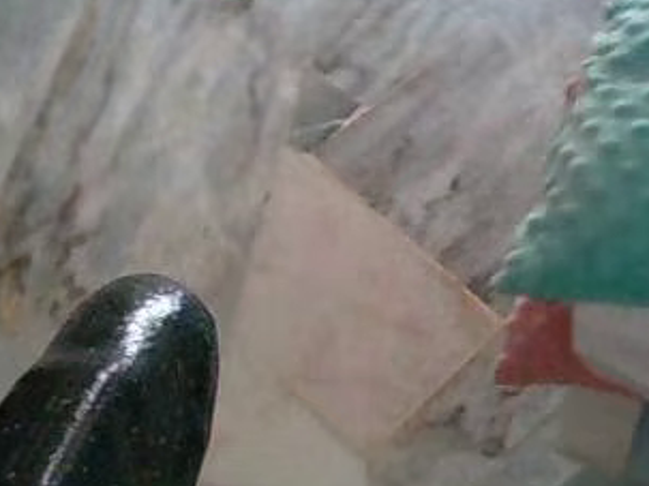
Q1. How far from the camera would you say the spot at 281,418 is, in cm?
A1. I'd say 91.2 centimetres.

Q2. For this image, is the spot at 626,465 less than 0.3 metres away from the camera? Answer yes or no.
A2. No

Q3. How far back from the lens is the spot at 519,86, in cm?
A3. I'd estimate 111.5 centimetres.

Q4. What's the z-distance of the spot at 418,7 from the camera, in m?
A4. Its depth is about 1.207 metres.

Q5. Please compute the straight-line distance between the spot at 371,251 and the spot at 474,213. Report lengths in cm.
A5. approx 13.1 centimetres

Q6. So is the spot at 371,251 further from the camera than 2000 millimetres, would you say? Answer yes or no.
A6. No

